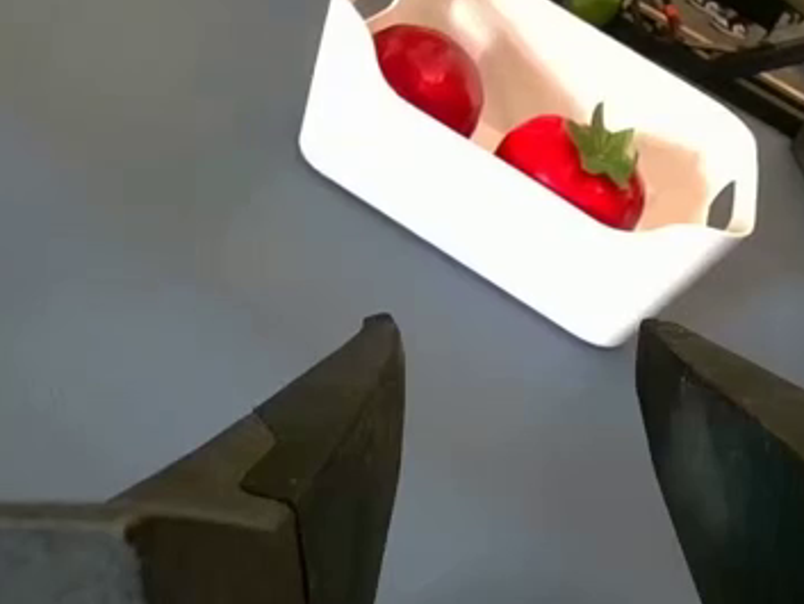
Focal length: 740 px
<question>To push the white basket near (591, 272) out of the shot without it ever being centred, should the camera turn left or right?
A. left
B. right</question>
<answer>A.</answer>
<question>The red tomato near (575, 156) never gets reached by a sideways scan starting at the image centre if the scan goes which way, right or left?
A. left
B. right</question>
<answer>A.</answer>
